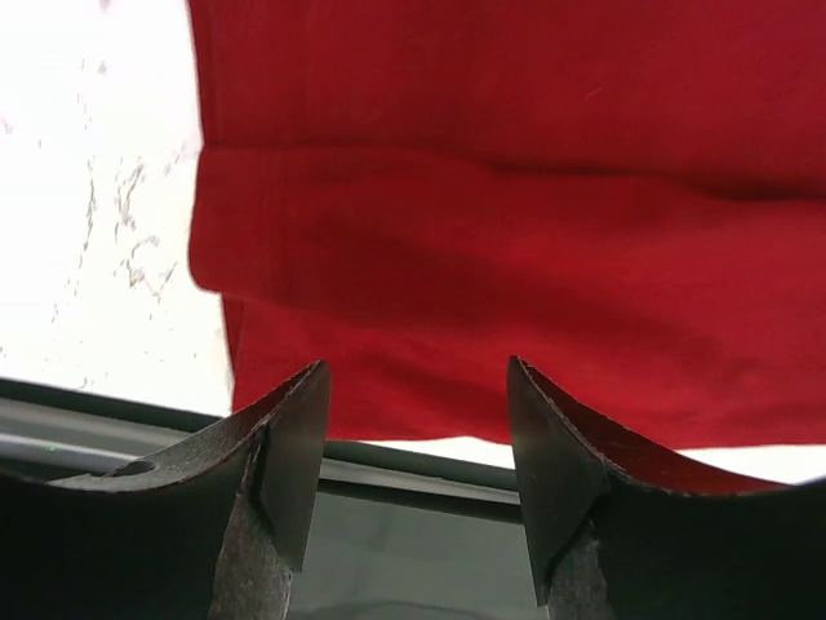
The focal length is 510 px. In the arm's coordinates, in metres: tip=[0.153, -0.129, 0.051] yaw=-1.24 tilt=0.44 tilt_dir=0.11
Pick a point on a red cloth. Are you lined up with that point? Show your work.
Red cloth: at (445, 187)
Going straight down, the gripper lands at: (404, 318)
Error right in the picture: about 0.014 m
Error up in the picture: about 0.046 m
Picture right, in the arm's axes = (cos(yaw), sin(yaw)) = (cos(-1.24), sin(-1.24)) = (0.325, -0.946)
Picture up, in the arm's axes = (-sin(yaw), cos(yaw)) = (0.946, 0.325)
Move = error right * picture right + error up * picture up = 0.014 * (0.325, -0.946) + 0.046 * (0.946, 0.325) = (0.048, 0.002) m
Target = tip + move = (0.153, -0.129) + (0.048, 0.002) = (0.201, -0.127) m
Length of the move = sqrt(0.048^2 + 0.002^2) = 0.048 m
Lined up (within 0.02 m)? 0.048 >= 0.02, so no
